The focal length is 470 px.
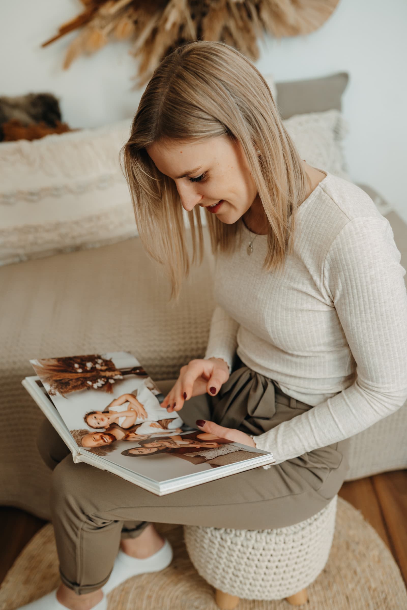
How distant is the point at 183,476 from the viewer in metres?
0.55

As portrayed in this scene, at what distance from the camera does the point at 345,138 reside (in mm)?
1709

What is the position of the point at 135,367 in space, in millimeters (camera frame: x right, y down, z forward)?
(-127, 117, 876)

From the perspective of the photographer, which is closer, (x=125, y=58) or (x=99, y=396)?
(x=99, y=396)

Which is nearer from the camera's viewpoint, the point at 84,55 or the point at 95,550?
the point at 95,550

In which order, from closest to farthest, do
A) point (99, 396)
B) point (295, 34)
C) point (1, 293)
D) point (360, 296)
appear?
point (360, 296), point (99, 396), point (1, 293), point (295, 34)

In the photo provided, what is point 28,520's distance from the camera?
121 centimetres

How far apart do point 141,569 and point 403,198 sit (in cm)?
151

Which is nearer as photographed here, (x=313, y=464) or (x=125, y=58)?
(x=313, y=464)

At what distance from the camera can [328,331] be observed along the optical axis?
2.41ft

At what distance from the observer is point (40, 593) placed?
3.30ft

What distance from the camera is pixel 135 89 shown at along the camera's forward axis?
167 centimetres

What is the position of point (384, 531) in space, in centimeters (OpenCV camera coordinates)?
(42, 52, 108)

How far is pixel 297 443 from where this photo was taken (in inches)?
29.0

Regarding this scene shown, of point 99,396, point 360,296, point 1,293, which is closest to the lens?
point 360,296

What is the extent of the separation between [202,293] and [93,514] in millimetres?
613

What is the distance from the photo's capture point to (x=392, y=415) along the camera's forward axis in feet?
3.51

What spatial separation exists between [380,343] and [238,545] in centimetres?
44

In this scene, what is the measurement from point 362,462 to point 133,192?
0.84 metres

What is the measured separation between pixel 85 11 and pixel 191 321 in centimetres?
111

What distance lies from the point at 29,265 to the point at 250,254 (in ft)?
2.80

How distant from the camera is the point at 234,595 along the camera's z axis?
89cm

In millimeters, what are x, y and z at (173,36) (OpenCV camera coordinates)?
(-98, -868, 1521)
